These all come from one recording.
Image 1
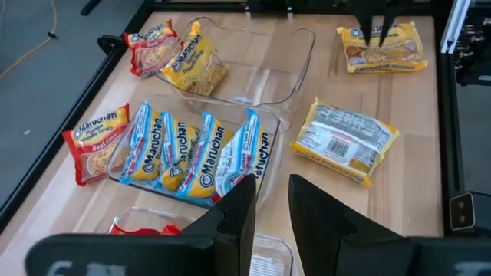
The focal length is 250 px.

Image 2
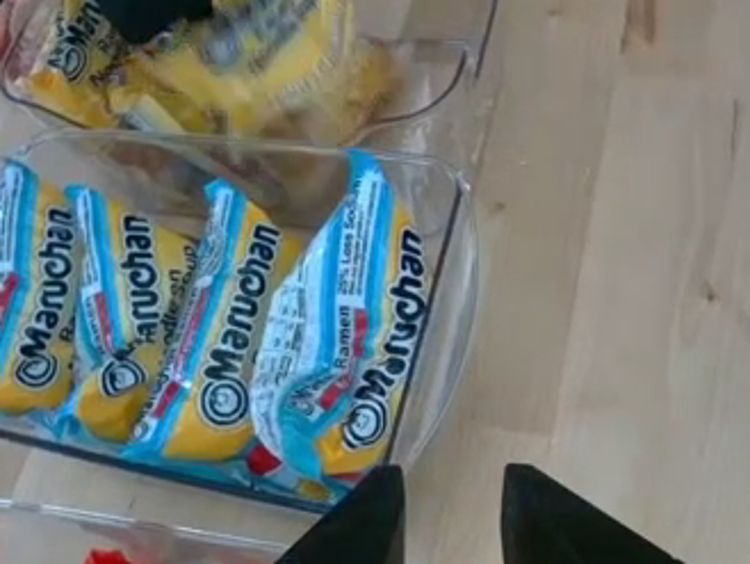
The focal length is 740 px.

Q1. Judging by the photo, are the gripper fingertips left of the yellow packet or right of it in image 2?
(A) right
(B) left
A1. (A)

